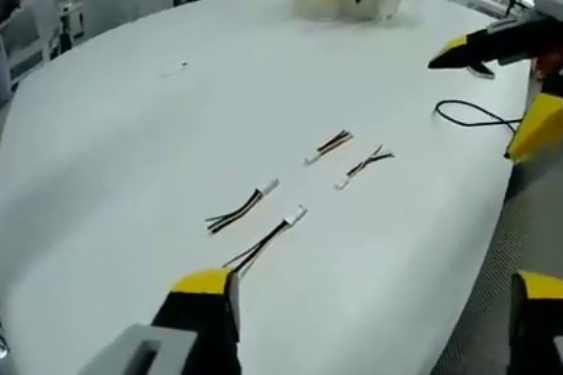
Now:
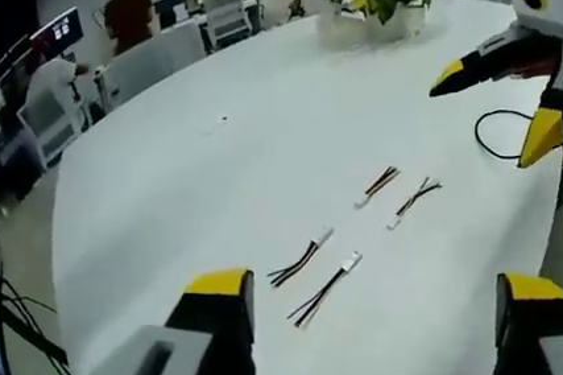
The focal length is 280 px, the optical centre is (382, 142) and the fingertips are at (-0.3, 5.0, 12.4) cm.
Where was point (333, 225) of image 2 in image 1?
[278, 177]
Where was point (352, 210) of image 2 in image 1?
[301, 165]
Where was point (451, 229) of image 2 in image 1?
[400, 197]
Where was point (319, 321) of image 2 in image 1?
[257, 273]
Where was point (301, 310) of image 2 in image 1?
[239, 259]
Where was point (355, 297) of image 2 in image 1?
[296, 252]
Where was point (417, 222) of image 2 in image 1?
[366, 186]
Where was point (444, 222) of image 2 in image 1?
[394, 190]
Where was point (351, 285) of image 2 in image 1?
[293, 239]
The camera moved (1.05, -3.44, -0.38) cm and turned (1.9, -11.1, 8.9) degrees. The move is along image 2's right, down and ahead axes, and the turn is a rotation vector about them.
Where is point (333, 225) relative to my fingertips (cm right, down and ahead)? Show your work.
Match in image 1: (278, 177)
Lens distortion: small
With the camera's turn undone = (278, 177) rotated by (-1.9, 11.1, -8.9) degrees = (343, 195)
Shift in y = 195 - 225 = -30 px
Pixels from centre = 195 - 142 = 53 px
Depth = (focal length * move down - pixels from centre * move ahead) / shift = (280 * (-3.44) - 53 * (-0.38)) / (-30) = (-963.2 - (-20.14)) / (-30) = -943.06 / (-30) = 31.4 cm
Right of the camera ≈ -5.7 cm
Down from the camera ≈ 9.7 cm
Offset = (right, down, depth) - fingertips = (-5.7, 9.7, 31.4) - (-0.3, 5.0, 12.4) = (-5.4, 4.7, 19.0) cm
Is that point where the fingertips would close? no
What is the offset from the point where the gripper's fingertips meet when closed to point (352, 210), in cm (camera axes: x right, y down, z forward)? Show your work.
Match in image 1: (301, 165)
Lens distortion: small
With the camera's turn undone = (301, 165) rotated by (-1.9, 11.1, -8.9) degrees = (362, 181)
Shift in y = 181 - 210 = -29 px
Pixels from centre = 181 - 142 = 39 px
Depth = (focal length * move down - pixels from centre * move ahead) / shift = (280 * (-3.44) - 39 * (-0.38)) / (-29) = (-963.2 - (-14.82)) / (-29) = -948.38 / (-29) = 32.7 cm
Right of the camera ≈ -3.5 cm
Down from the camera ≈ 8.1 cm
Offset = (right, down, depth) - fingertips = (-3.5, 8.1, 32.7) - (-0.3, 5.0, 12.4) = (-3.2, 3.1, 20.3) cm
Is that point where the fingertips would close? no
